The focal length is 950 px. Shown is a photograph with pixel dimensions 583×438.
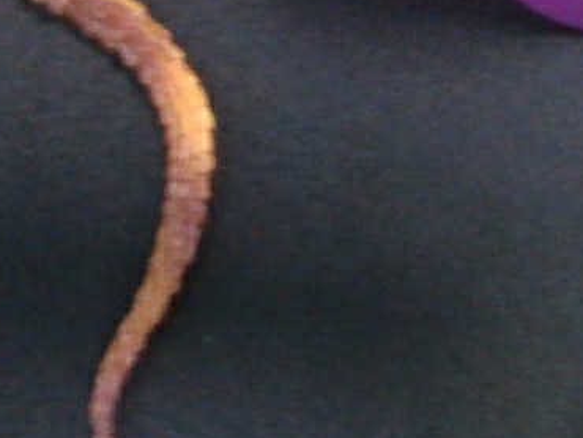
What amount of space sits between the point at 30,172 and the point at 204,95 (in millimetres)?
38

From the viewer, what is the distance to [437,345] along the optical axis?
188mm

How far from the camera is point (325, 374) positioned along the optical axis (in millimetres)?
188

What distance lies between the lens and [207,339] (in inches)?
7.46

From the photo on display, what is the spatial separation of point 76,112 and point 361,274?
6.5 centimetres

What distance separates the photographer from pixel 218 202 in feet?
0.626

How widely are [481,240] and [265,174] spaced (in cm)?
4.5

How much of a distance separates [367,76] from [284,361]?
5.9 cm

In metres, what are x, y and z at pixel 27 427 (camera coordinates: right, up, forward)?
(-0.053, -0.042, 0.190)

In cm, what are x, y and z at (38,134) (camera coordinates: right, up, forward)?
(-5.0, 1.7, 19.3)

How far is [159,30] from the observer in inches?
7.44

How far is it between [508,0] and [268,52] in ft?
0.157

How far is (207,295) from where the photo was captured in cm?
19.0

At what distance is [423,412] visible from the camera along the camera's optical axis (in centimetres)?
18.7

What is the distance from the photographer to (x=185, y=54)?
19.3 cm

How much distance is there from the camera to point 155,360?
0.622 feet

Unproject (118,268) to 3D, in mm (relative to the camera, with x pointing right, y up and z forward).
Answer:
(-34, -10, 191)

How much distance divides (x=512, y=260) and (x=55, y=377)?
3.68 inches
